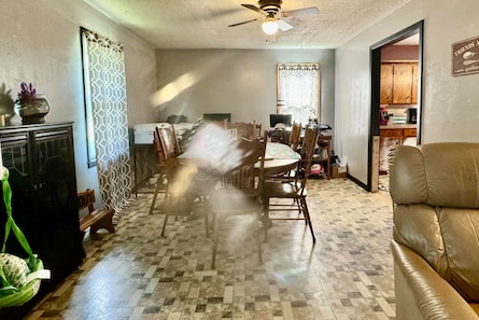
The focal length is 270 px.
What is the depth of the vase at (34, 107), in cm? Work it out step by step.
Edges: (14, 109), (50, 109)
Real span ≈ 25.8 cm
Apparent span = 50 - 14 = 36 px
Distance = focal length · real span / apparent span = 270 · 25.8 / 36 = 193.5 cm
